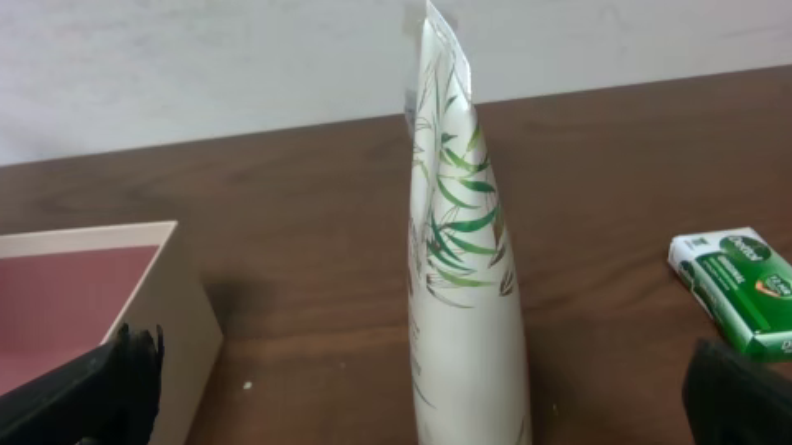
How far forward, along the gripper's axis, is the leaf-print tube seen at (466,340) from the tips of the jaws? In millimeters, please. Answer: 69
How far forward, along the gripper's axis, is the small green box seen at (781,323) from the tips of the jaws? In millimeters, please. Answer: 147
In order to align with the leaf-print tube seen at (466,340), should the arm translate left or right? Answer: right
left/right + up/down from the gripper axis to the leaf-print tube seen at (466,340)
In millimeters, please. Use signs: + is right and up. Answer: 15, -51
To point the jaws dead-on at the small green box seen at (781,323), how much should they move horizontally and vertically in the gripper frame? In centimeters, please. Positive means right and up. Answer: 18.5, -10.8
